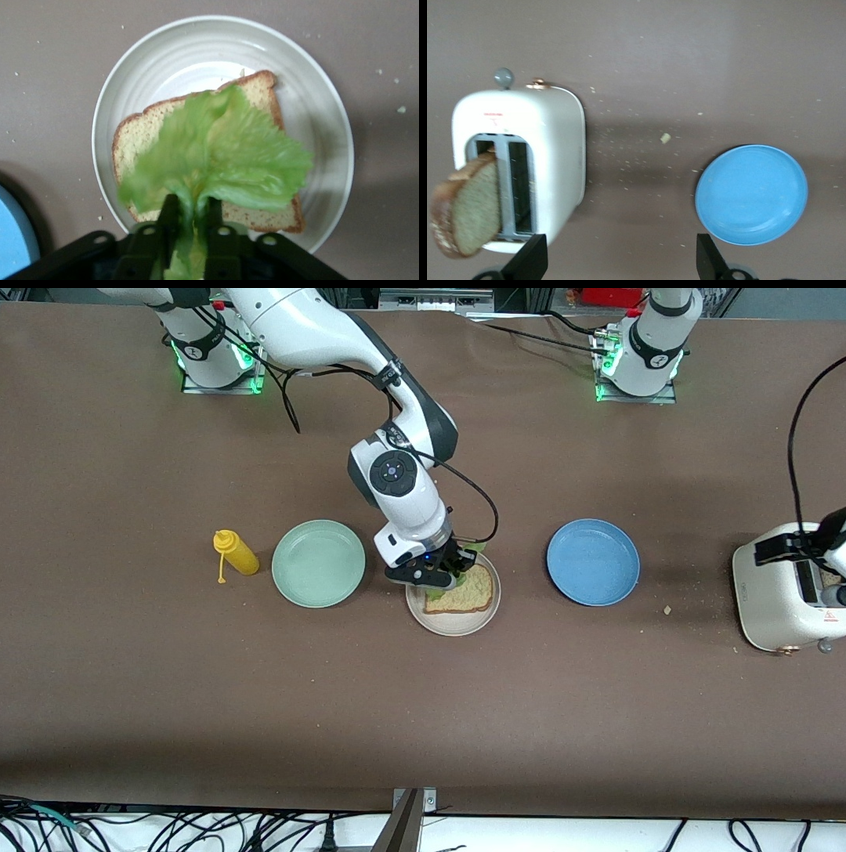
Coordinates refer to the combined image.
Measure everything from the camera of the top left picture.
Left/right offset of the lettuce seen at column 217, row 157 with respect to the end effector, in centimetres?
right: 1.4 cm

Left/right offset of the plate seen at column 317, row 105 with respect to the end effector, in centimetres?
right: 8.2 cm

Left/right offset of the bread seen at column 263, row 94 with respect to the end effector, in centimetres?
right: 4.7 cm

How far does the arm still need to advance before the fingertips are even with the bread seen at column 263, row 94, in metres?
0.034 m

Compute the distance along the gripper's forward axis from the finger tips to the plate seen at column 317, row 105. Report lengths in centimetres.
2.6 cm

